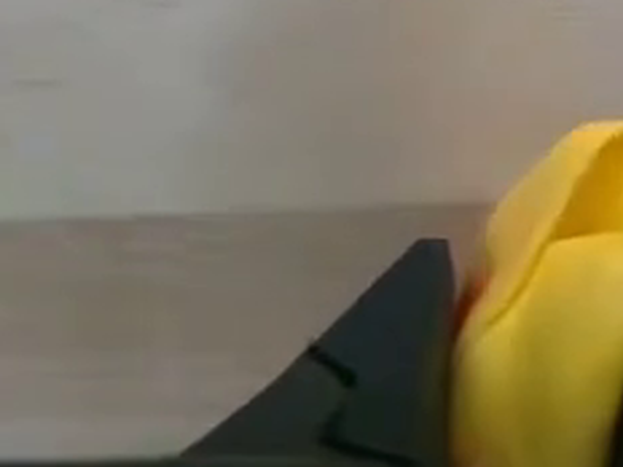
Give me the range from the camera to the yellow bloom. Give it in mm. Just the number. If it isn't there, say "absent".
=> 80
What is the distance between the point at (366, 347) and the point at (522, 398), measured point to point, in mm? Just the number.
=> 16
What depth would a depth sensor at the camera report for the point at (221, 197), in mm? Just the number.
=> 116
